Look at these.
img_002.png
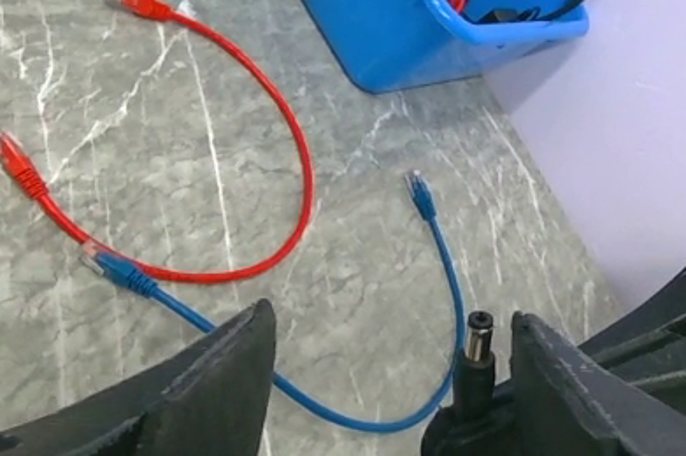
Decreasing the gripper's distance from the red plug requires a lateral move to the left.
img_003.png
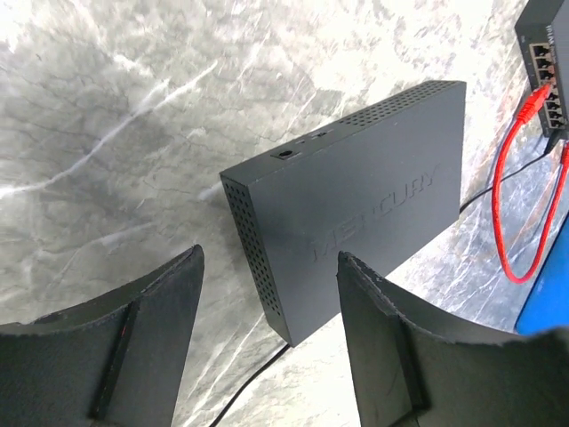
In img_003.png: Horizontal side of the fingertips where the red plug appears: right
